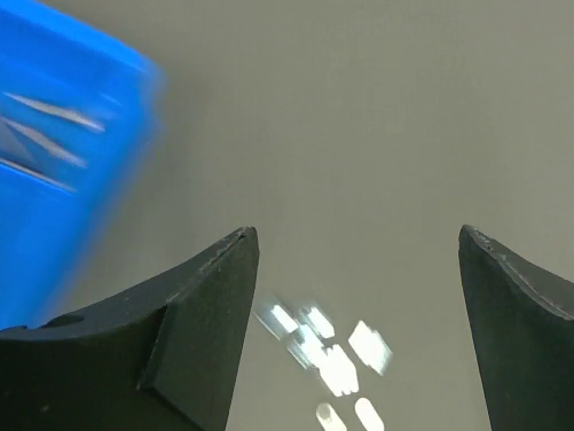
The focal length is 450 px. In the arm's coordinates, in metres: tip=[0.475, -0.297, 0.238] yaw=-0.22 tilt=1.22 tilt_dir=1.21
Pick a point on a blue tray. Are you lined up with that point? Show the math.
Blue tray: pixel (67, 93)
Spot straight below the gripper: (262, 289)
Gap right in the image ≈ -0.154 m
Gap up in the image ≈ 0.136 m
Image right, in the arm's axes = (cos(yaw), sin(yaw)) = (cos(-0.22), sin(-0.22)) = (0.976, -0.218)
Image up, in the arm's axes = (-sin(yaw), cos(yaw)) = (0.218, 0.976)
Move = gap right * image right + gap up * image up = -0.154 * (0.976, -0.218) + 0.136 * (0.218, 0.976) = (-0.121, 0.166) m
New position = tip + move = (0.475, -0.297) + (-0.121, 0.166) = (0.354, -0.131) m
Distance to move = sqrt((-0.121)^2 + 0.166^2) = 0.205 m
Lined up (within 0.02 m)? 0.205 >= 0.02, so no
